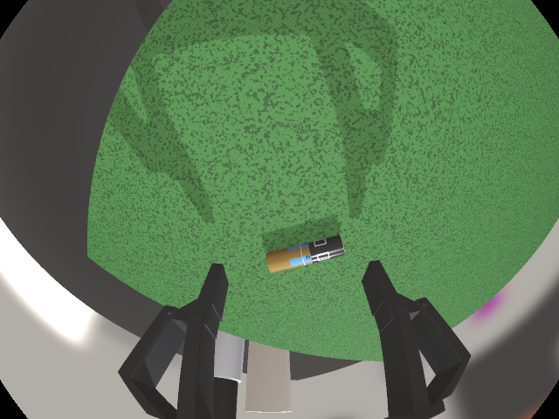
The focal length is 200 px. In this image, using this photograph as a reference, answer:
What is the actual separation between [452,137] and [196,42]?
0.158 m

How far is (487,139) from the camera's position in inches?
3.52

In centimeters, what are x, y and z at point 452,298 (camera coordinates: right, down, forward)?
(27.2, 14.0, 21.5)

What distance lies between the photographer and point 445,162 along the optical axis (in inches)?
4.03

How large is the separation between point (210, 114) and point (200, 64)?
27 millimetres

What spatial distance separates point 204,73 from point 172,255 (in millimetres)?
129

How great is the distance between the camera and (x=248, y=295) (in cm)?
16.9

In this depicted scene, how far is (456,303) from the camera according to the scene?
22.9 centimetres

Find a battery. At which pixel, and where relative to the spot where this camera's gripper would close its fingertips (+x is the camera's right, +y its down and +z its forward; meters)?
(305, 253), offset (0.005, -0.011, 0.010)

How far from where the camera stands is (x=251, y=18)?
0.064 metres

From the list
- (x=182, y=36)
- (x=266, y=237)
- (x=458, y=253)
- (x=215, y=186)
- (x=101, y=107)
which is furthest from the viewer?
(x=101, y=107)

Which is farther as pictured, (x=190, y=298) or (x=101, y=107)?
(x=101, y=107)

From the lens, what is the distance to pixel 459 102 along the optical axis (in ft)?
0.261

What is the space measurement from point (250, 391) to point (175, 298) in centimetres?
155.3

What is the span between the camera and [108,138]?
0.295 feet

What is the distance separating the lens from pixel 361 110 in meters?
0.089

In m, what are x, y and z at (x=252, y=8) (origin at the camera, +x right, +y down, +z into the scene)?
(-0.012, -0.093, 0.061)

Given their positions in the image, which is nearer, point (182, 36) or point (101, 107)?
point (182, 36)
